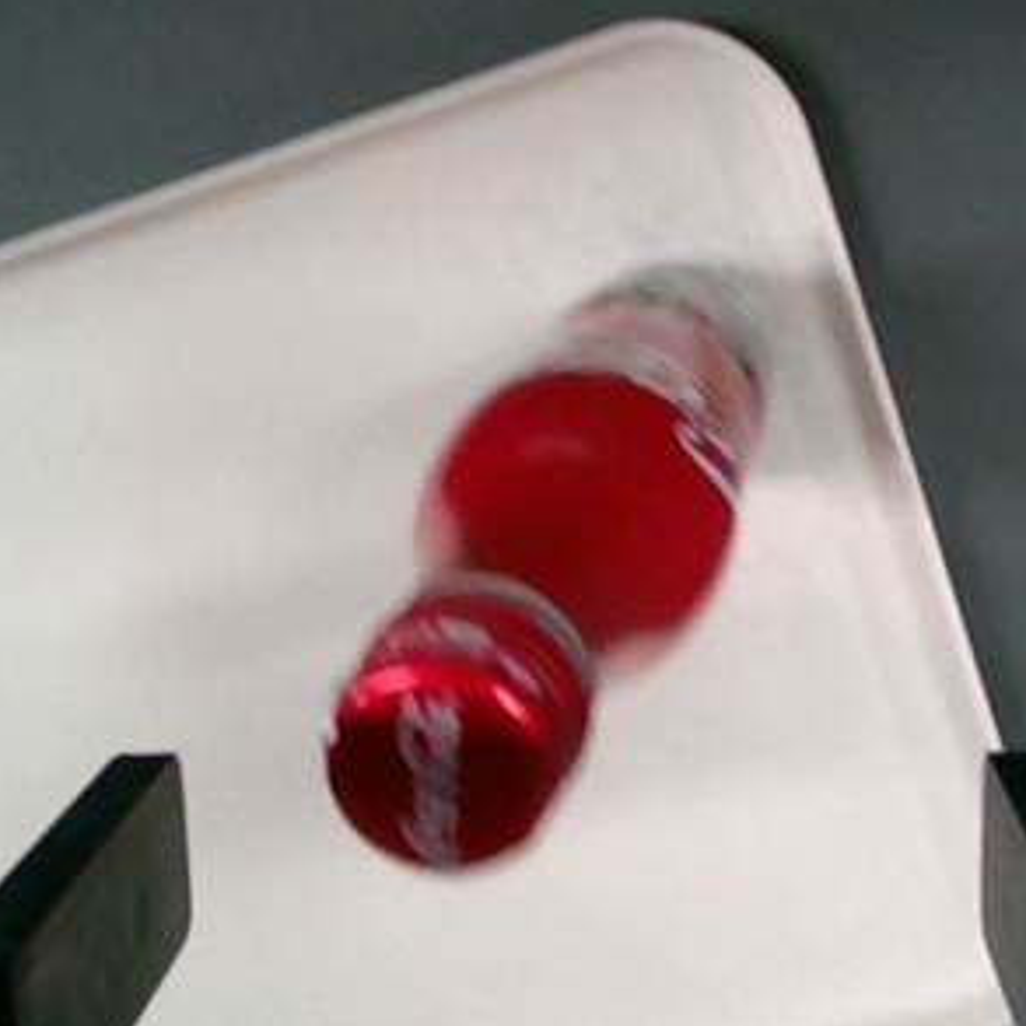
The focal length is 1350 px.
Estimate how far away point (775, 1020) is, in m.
0.351
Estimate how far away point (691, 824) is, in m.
0.344
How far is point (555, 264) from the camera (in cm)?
32.2
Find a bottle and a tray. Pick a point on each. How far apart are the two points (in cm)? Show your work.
Bottle: at (579, 505), depth: about 21.9 cm
Tray: at (1, 523), depth: about 35.0 cm
Difference across the image: about 16.0 cm
Depth difference = 35.0 - 21.9 = 13.1 cm
Total distance = sqrt(difference across the image^2 + depth difference^2) = sqrt(16.0^2 + 13.1^2) = 20.7 cm
